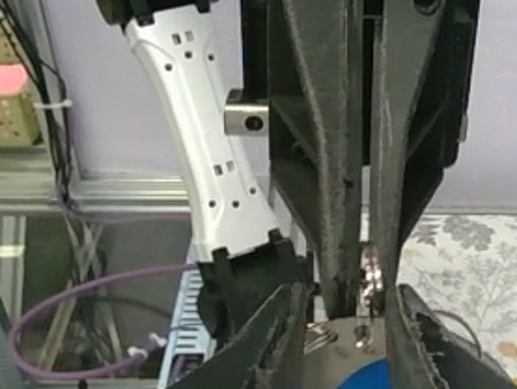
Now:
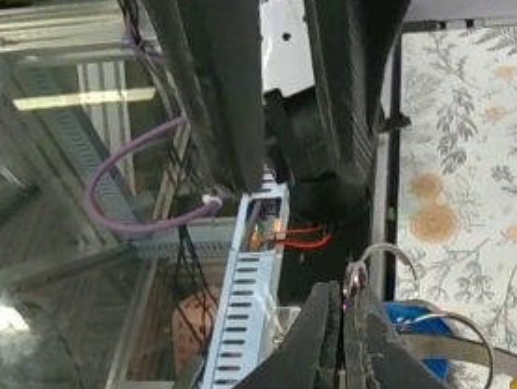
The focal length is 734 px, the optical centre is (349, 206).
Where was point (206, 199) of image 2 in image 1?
[127, 352]
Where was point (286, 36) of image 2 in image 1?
[235, 203]
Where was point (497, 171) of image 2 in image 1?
hidden
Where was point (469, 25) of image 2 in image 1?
hidden
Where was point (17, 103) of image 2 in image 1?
out of view
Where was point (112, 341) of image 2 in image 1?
out of view
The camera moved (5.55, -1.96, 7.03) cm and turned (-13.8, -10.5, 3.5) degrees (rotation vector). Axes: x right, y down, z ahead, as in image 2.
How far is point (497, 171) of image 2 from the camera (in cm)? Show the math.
Match in image 1: hidden, so can't triangulate
Estimated depth ≈ 63.0 cm
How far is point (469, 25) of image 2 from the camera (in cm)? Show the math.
Match in image 1: hidden, so can't triangulate
Estimated depth ≈ 78.7 cm
